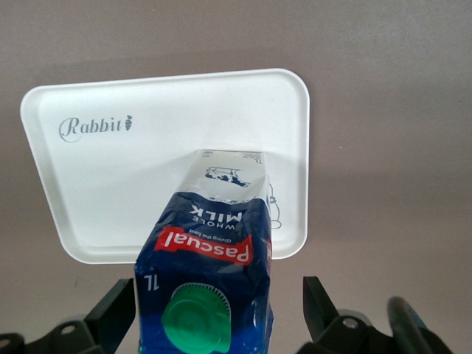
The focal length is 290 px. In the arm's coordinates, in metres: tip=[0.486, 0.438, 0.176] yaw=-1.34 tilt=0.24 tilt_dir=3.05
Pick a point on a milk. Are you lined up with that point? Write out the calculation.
Milk: pixel (210, 243)
Spot straight below the gripper: (219, 282)
Error right in the image ~ -0.002 m
Error up in the image ~ 0.030 m
Image right, in the arm's axes = (cos(yaw), sin(yaw)) = (cos(-1.34), sin(-1.34)) = (0.229, -0.973)
Image up, in the arm's axes = (-sin(yaw), cos(yaw)) = (0.973, 0.229)
Move = error right * image right + error up * image up = -0.002 * (0.229, -0.973) + 0.030 * (0.973, 0.229) = (0.029, 0.009) m
Goal = tip + move = (0.486, 0.438) + (0.029, 0.009) = (0.515, 0.447) m
Length of the move = sqrt(0.029**2 + 0.009**2) = 0.030 m
Lined up (within 0.02 m)? 0.030 >= 0.02, so no
